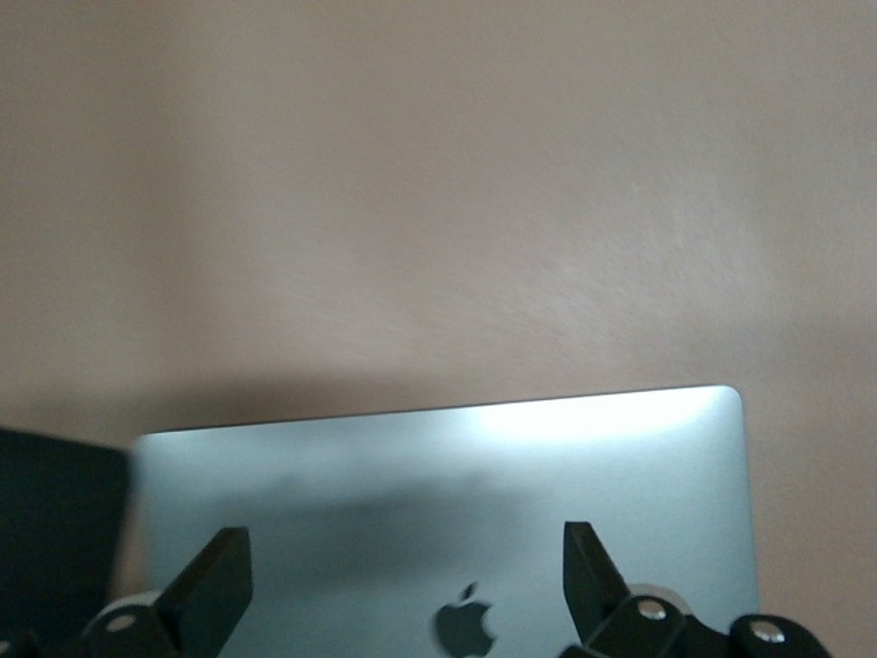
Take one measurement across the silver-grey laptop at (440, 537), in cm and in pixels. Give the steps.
Actual size ≈ 30.4 cm
Opposite edges: (149, 562), (750, 511)
Size in the image = √((750 − 149)² + (562 − 511)²) = 603 px
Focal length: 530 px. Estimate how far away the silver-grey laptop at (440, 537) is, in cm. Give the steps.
Distance = focal length × actual size / size in the image = 530 × 30.4 / 603 = 26.7 cm
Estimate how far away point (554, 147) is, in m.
0.275
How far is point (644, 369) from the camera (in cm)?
27.5
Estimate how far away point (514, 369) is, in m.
0.273
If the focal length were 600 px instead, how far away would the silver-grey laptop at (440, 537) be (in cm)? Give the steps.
Distance = focal length × actual size / size in the image = 600 × 30.4 / 603 = 30.2 cm
